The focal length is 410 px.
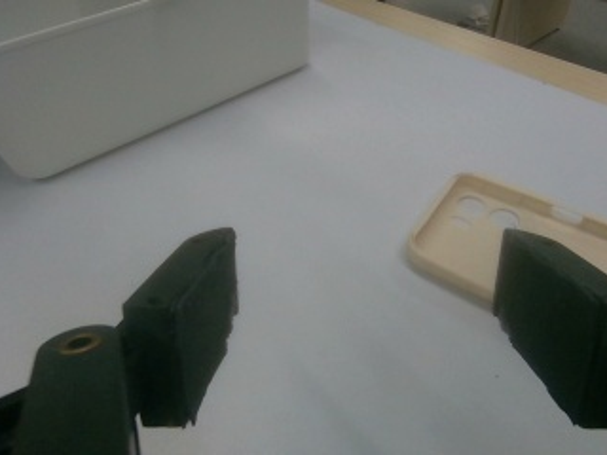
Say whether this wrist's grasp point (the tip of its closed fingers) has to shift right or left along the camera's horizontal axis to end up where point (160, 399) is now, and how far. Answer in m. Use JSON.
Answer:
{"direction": "left", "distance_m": 0.040}

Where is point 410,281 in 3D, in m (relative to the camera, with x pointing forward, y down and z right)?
(0.219, 0.029, 0.058)

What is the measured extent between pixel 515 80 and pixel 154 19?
0.295 m

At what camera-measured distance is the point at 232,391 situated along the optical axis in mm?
189

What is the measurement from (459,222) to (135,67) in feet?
0.804

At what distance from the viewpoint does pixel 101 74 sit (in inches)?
11.29

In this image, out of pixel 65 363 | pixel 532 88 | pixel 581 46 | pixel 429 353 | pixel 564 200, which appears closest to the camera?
pixel 65 363

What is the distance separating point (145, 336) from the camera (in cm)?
6.9

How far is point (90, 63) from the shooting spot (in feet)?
0.915

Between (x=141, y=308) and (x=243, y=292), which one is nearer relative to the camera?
(x=141, y=308)

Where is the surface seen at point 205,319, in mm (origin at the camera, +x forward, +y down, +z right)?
(80, 18, -18)

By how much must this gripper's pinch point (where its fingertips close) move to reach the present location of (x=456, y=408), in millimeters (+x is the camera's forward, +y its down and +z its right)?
(60, 71, 49)

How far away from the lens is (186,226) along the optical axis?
0.264 metres

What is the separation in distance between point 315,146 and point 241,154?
55mm

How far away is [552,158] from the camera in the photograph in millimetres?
275

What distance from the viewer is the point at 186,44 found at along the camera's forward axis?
12.16 inches

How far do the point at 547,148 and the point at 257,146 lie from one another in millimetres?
211

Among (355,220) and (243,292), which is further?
(355,220)

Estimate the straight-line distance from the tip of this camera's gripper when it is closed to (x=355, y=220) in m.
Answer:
0.143

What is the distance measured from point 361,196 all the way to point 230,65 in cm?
16.5

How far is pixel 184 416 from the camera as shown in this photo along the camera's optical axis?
72mm

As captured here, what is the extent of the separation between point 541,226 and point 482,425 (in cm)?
12.6

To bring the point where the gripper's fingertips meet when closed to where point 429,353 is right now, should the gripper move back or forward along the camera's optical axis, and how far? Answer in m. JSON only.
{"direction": "forward", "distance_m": 0.079}

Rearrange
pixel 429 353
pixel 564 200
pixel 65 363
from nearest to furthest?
pixel 65 363, pixel 429 353, pixel 564 200

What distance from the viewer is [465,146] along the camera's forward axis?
29.2 centimetres

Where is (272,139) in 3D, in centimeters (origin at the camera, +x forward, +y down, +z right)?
(31.9, -6.8, -2.3)

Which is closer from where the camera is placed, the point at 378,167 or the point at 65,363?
the point at 65,363
